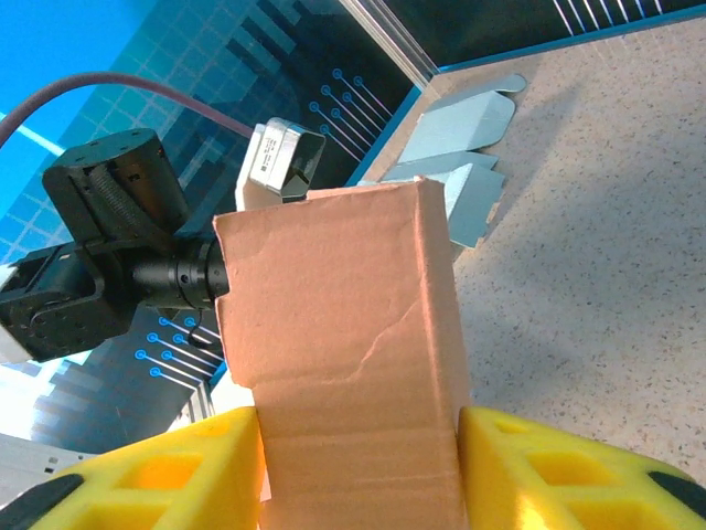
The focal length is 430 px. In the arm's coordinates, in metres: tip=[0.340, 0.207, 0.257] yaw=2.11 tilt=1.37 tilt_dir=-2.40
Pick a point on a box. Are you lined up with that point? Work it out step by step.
Box: at (343, 332)
Where the gripper would land if it went straight down: (361, 429)
Gap right in the picture ≈ 0.012 m (measured parallel to the ground, though from here the point appears left of the landing spot)
Gap up in the picture ≈ 0.010 m
Picture right, in the arm's axes = (cos(yaw), sin(yaw)) = (cos(2.11), sin(2.11)) = (-0.513, 0.858)
Picture up, in the arm's axes = (-sin(yaw), cos(yaw)) = (-0.858, -0.513)
Move = gap right * picture right + gap up * picture up = 0.012 * (-0.513, 0.858) + 0.010 * (-0.858, -0.513) = (-0.015, 0.005) m
Goal = tip + move = (0.340, 0.207) + (-0.015, 0.005) = (0.325, 0.212) m
Length of the move = sqrt((-0.015)^2 + 0.005^2) = 0.016 m
Lined up (within 0.02 m)? 0.016 < 0.02, so yes
